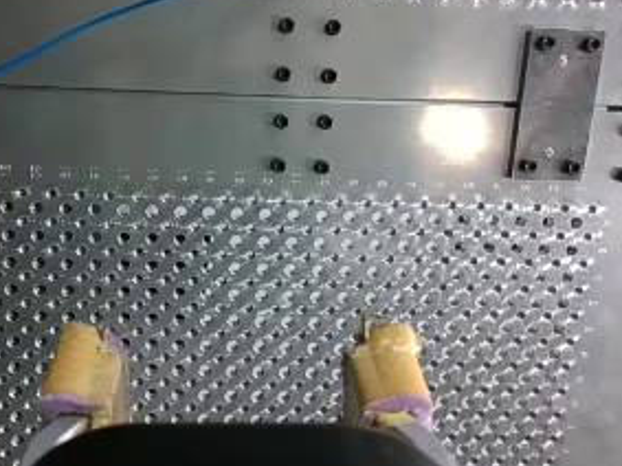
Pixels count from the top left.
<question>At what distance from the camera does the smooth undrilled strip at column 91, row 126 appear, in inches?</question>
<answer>17.2 inches.</answer>
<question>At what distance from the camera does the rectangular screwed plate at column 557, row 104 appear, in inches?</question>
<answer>17.4 inches.</answer>
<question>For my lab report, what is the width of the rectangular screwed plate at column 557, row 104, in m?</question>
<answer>0.050 meters.</answer>
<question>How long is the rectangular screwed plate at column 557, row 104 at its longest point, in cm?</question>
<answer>9.6 centimeters.</answer>
